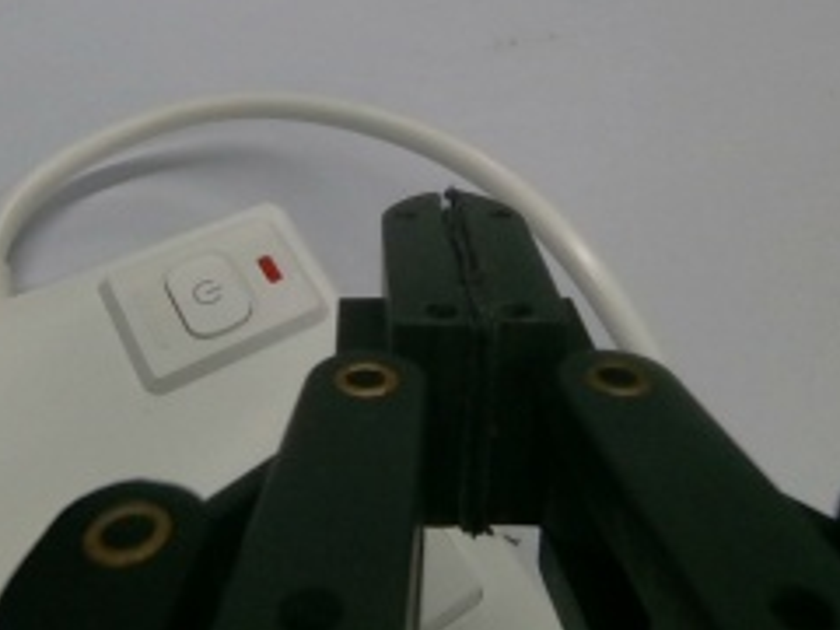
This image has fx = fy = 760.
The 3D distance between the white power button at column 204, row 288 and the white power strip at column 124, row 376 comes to 0.023 m.
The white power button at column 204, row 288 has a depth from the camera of 0.152 m.
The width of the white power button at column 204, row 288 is 0.014 m.
